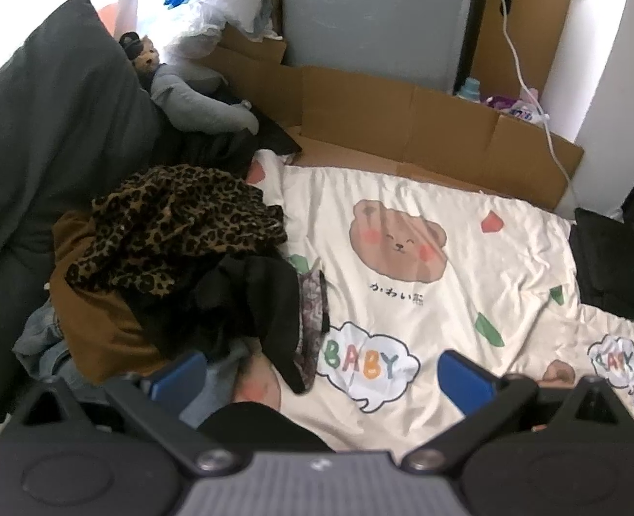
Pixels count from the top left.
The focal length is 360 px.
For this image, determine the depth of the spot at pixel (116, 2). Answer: 0.573 m
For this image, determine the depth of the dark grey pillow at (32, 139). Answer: 0.447 m
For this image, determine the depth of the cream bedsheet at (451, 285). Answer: 0.648 m
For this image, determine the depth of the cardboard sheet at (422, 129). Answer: 0.846 m
